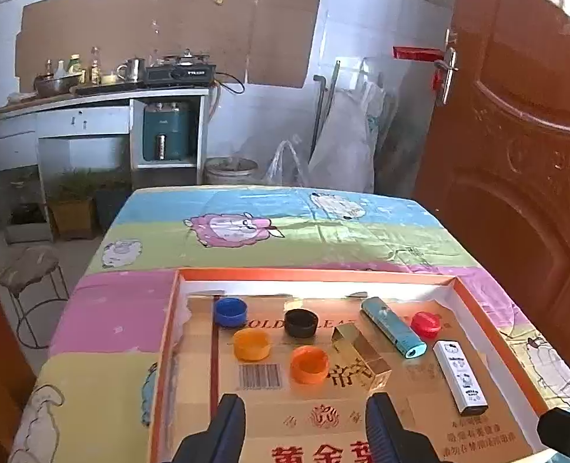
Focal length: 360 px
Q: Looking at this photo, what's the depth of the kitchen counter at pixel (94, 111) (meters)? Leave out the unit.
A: 1.425
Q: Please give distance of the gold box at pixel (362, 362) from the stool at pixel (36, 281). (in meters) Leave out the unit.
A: 1.131
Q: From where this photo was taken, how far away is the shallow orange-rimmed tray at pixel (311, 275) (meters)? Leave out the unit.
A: 0.355
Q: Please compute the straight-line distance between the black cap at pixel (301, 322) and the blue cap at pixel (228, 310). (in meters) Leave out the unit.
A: 0.067
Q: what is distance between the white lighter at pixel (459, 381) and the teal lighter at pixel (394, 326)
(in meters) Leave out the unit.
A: 0.082
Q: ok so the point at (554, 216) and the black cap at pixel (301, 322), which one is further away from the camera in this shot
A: point at (554, 216)
